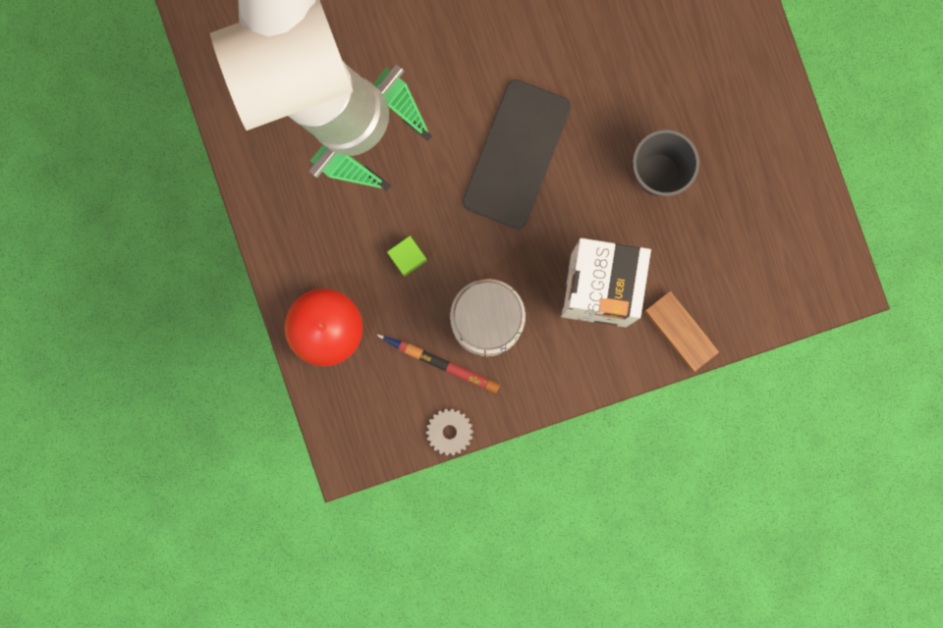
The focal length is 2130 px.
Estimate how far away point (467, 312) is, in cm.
220.1
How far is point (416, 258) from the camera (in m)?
2.303
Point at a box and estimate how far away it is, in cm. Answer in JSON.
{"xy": [606, 283], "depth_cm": 212.9}
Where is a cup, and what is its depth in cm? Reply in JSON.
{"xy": [665, 163], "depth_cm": 233.5}
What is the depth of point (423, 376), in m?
2.327
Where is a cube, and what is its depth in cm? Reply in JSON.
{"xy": [407, 256], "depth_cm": 230.3}
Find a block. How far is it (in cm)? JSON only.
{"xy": [681, 332], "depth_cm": 230.2}
